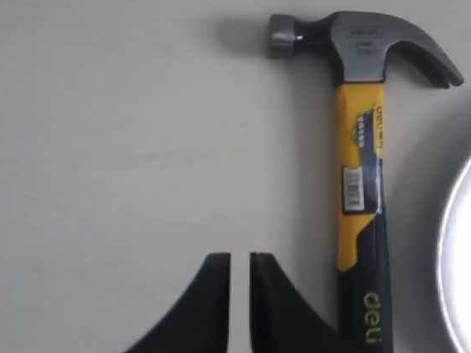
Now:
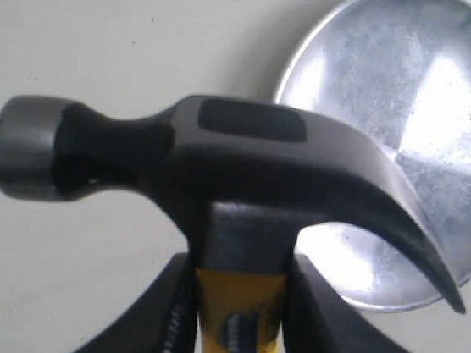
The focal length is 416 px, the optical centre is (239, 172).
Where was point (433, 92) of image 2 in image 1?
out of view
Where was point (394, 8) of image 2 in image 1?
out of view
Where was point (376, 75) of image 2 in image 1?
out of view
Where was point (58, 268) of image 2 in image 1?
[237, 265]
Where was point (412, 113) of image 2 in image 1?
out of view
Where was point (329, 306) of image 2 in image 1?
on the gripper
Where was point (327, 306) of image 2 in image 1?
on the gripper
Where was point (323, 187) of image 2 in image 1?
moved
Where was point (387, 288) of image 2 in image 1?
out of view
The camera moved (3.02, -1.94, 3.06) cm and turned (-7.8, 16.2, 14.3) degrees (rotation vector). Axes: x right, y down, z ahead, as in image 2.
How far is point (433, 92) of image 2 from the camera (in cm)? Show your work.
In image 1: out of view, so can't triangulate
Depth by eye ≈ 27.5 cm
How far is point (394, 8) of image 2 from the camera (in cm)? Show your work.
In image 1: out of view, so can't triangulate
Depth by eye ≈ 24.8 cm
